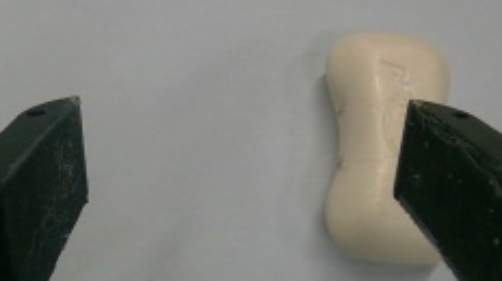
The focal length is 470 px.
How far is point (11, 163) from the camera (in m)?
0.076
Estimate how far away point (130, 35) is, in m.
0.209
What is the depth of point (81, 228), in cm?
18.2
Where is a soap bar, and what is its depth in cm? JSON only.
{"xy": [386, 68], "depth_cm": 17.7}
